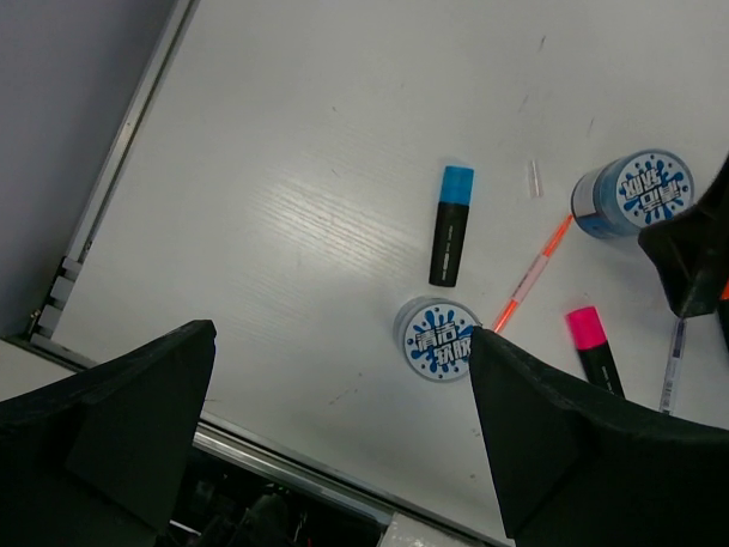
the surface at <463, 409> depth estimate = 17 inches
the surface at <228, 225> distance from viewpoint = 17 inches
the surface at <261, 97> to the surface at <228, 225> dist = 5 inches
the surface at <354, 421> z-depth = 17 inches
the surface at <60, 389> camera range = 3 inches
